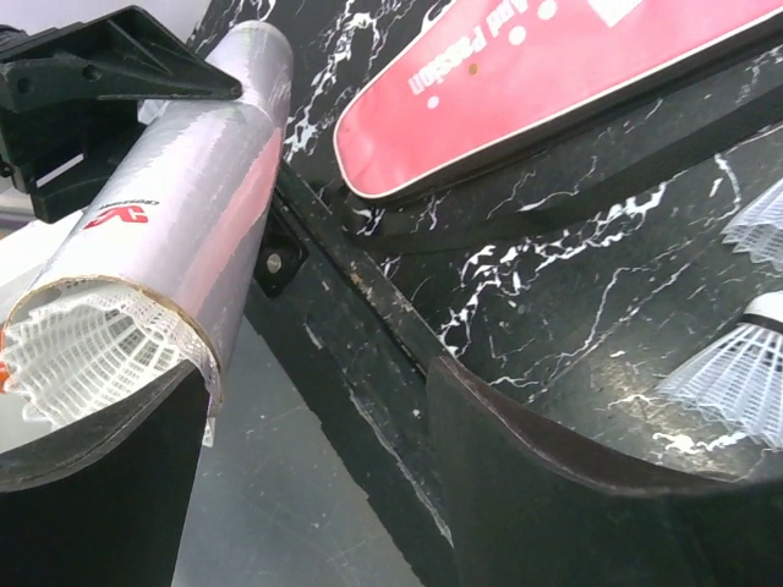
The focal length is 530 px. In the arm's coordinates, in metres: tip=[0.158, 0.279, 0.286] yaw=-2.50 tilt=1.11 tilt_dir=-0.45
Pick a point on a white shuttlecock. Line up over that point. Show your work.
White shuttlecock: at (732, 384)
Spot straight below the gripper: (601, 346)
Offset right in the image ≈ 0.074 m
Offset up in the image ≈ -0.016 m
Image right, in the arm's axes = (cos(yaw), sin(yaw)) = (cos(-2.50), sin(-2.50)) = (-0.801, -0.598)
Image up, in the arm's axes = (-sin(yaw), cos(yaw)) = (0.598, -0.801)
Move = offset right × image right + offset up × image up = 0.074 × (-0.801, -0.598) + (-0.016) × (0.598, -0.801) = (-0.069, -0.031) m
Goal = tip + move = (0.158, 0.279) + (-0.069, -0.031) = (0.089, 0.248) m
Length of the move = √((-0.069)² + (-0.031)²) = 0.076 m
Lined up to begin with (within 0.02 m)? 0.076 ≥ 0.02, so no
